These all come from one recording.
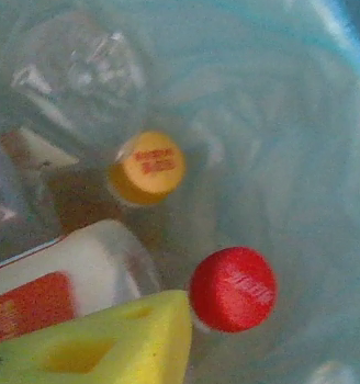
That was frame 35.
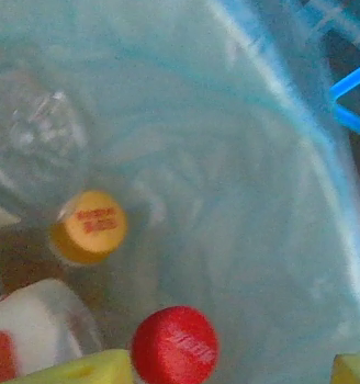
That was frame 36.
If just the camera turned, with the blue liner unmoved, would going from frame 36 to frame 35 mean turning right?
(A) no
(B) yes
A
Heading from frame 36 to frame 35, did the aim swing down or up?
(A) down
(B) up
A
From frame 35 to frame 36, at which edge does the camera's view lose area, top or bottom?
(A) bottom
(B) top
A
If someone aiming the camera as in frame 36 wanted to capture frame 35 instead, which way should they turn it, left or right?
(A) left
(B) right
A
